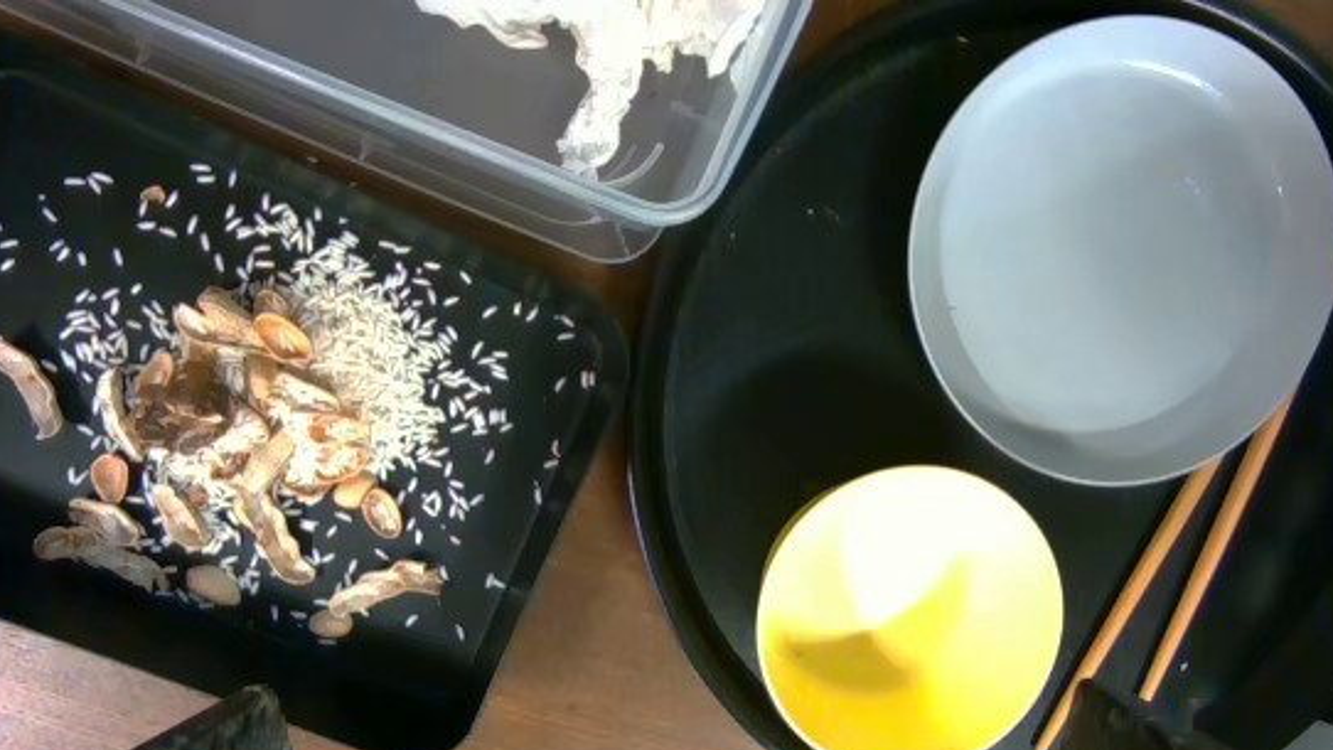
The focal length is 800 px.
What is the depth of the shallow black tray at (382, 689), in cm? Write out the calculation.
True span ≈ 19.4 cm
Opposite edges: (110, 654), (323, 176)
Span in pixels = √((323 - 110)² + (654 - 176)²) = 523 px
Distance = focal length × true span / span in pixels = 800 × 19.4 / 523 = 29.7 cm
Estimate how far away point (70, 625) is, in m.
0.291
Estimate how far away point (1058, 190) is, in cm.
33.6
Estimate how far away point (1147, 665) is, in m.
0.364
